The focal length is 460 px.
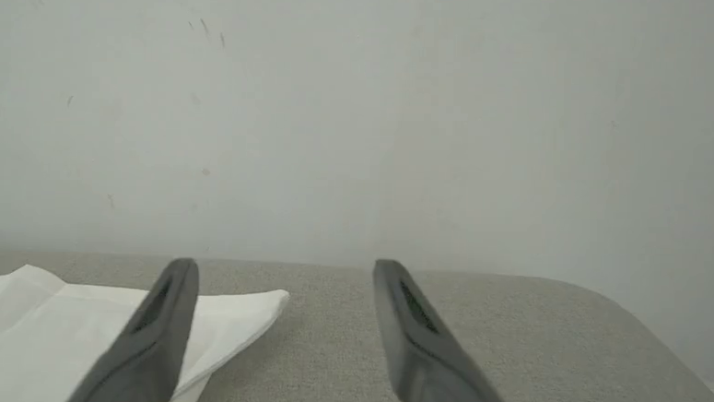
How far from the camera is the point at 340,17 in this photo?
474 millimetres

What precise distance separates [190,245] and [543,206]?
44.7 centimetres

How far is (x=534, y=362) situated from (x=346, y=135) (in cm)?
30.2

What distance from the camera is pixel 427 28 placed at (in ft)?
1.601

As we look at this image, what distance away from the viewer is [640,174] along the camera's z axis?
58.4 cm

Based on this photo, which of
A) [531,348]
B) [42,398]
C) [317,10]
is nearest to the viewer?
[42,398]

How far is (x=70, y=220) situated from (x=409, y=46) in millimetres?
466

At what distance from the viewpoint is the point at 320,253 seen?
0.591 metres

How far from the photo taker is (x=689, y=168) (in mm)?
587

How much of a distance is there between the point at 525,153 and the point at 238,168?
1.108 feet

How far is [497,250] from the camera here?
0.613 meters

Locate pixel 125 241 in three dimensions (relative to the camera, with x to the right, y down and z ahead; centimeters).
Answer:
(-30.3, 5.3, 55.7)

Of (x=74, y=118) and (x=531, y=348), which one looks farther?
(x=74, y=118)

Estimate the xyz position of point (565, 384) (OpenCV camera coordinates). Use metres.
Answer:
(0.141, 0.125, 0.325)

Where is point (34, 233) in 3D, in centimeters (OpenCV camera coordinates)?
(-42.6, 4.3, 54.1)

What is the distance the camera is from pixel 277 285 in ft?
1.275

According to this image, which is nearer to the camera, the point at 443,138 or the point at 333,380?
the point at 333,380

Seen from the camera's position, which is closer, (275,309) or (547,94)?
(275,309)

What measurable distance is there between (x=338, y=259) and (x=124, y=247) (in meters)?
0.284

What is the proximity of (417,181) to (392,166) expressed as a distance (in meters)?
0.037

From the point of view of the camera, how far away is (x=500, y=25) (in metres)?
0.495

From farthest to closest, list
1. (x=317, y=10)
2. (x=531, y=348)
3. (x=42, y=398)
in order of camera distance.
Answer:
(x=317, y=10)
(x=531, y=348)
(x=42, y=398)

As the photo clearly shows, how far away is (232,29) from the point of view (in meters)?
0.466
